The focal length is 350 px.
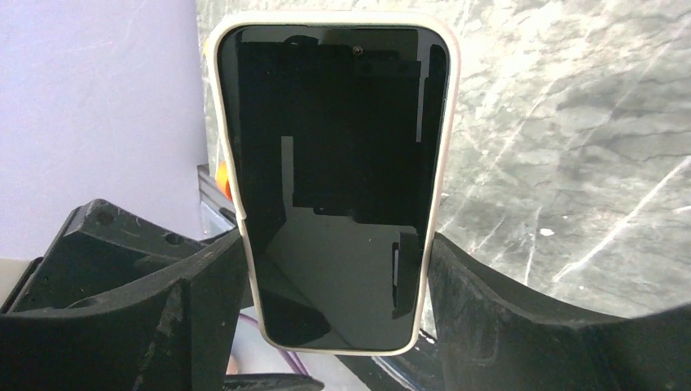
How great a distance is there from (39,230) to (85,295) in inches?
21.71

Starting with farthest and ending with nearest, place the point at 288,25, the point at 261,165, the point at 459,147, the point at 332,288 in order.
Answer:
the point at 459,147
the point at 332,288
the point at 261,165
the point at 288,25

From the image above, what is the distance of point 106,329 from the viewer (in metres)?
0.061

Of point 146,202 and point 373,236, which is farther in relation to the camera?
point 146,202

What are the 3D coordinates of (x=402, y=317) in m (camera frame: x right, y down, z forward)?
(0.022, 0.052, 0.149)

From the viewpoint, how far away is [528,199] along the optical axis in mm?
229

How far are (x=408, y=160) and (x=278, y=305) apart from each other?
0.082 metres

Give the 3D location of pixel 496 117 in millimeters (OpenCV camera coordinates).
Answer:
(96, -51, 234)

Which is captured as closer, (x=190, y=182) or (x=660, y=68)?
(x=660, y=68)

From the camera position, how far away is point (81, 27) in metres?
0.518

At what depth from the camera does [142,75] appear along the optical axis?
58.7cm

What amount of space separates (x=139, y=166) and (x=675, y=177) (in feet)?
2.330

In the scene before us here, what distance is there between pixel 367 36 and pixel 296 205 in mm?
61

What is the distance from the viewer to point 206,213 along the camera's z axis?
711 mm

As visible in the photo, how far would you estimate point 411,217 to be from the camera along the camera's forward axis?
12.7cm

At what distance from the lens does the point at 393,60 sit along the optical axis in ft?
0.339

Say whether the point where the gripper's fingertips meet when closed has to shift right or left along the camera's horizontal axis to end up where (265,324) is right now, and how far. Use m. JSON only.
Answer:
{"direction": "left", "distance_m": 0.032}

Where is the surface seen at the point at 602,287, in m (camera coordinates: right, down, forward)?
(0.147, 0.055, 0.206)

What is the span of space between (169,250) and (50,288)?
49 mm

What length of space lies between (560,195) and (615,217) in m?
0.030

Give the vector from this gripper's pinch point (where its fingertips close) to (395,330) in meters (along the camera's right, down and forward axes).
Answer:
(0.025, 0.040, 0.003)

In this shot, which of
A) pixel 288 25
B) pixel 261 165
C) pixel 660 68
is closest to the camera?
pixel 288 25

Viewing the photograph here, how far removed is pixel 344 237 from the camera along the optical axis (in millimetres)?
132

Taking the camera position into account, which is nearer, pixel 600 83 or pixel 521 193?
pixel 600 83

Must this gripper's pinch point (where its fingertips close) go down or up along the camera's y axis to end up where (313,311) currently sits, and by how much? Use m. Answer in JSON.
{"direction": "down", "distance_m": 0.031}

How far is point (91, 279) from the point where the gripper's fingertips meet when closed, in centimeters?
12.0

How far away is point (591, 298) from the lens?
0.211 m
